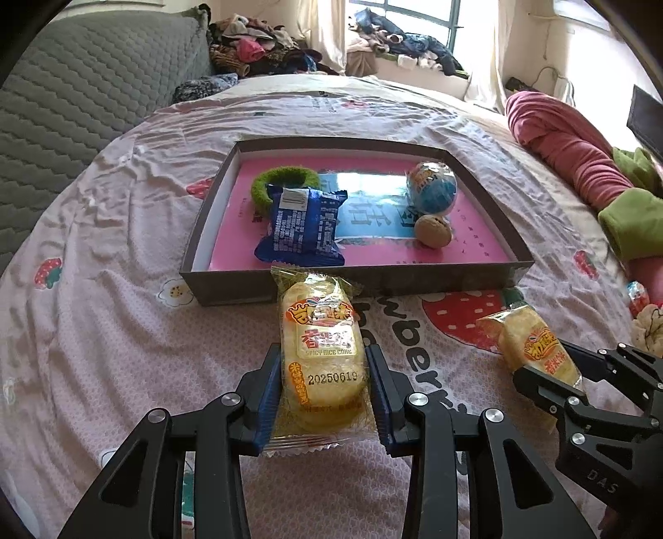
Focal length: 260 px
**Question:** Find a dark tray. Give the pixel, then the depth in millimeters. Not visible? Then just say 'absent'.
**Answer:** (232, 290), 166 millimetres

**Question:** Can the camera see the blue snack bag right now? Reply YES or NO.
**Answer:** YES

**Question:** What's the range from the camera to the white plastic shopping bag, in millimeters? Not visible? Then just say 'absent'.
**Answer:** absent

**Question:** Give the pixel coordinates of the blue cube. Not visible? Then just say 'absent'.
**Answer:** absent

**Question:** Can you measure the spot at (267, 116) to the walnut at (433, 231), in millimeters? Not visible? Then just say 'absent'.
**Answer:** 420 millimetres

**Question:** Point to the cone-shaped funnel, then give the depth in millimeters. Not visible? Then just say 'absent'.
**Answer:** absent

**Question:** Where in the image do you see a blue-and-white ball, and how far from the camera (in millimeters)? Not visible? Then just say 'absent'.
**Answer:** (431, 189), 218 millimetres

